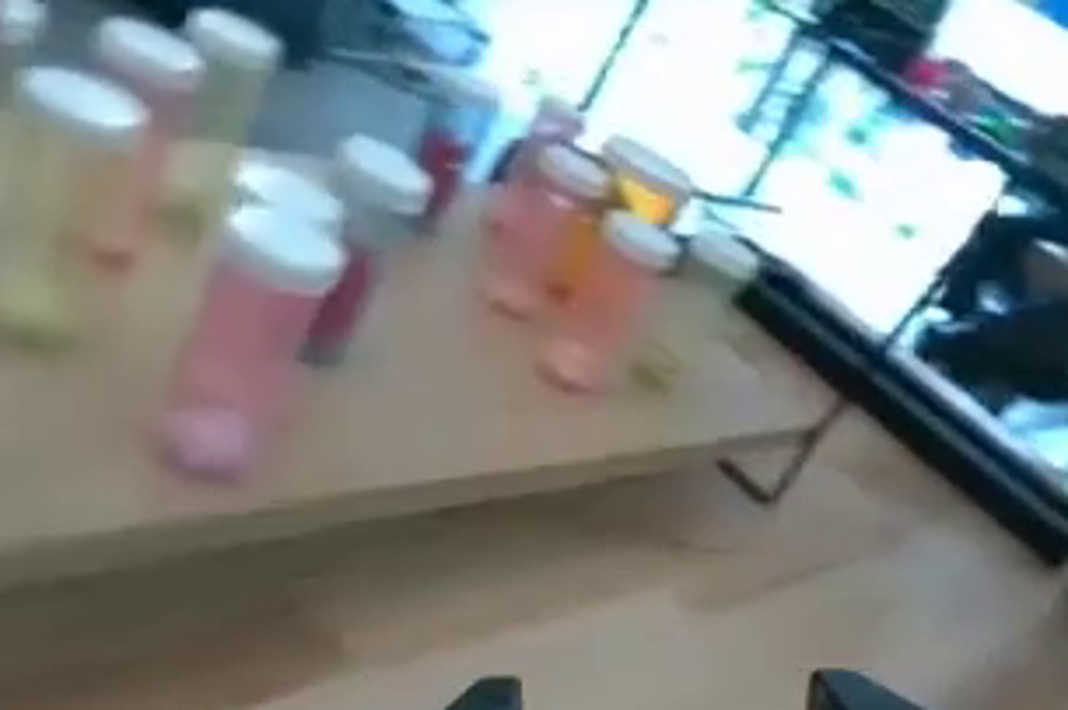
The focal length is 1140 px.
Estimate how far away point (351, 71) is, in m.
3.60
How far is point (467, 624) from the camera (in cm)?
35.8
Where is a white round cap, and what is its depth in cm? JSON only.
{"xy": [85, 103], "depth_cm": 25.9}
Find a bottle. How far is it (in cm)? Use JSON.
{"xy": [281, 260], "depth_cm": 24.7}
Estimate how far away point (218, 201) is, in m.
0.40
